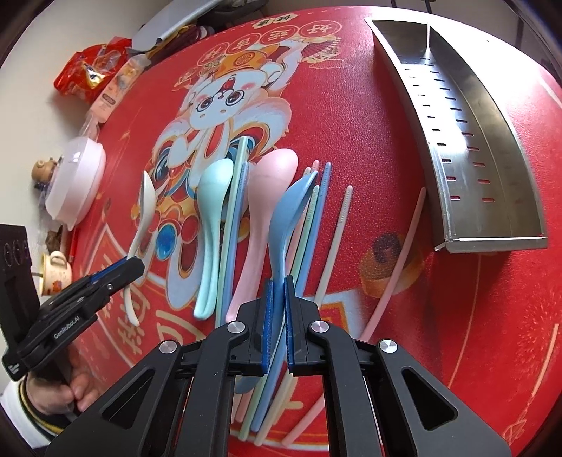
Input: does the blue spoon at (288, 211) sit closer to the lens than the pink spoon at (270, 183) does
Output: Yep
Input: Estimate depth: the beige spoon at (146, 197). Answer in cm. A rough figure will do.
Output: 17 cm
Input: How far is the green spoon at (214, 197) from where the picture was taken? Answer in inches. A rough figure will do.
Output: 7 in
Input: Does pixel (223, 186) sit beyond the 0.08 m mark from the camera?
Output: Yep
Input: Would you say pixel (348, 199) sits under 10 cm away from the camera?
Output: Nope
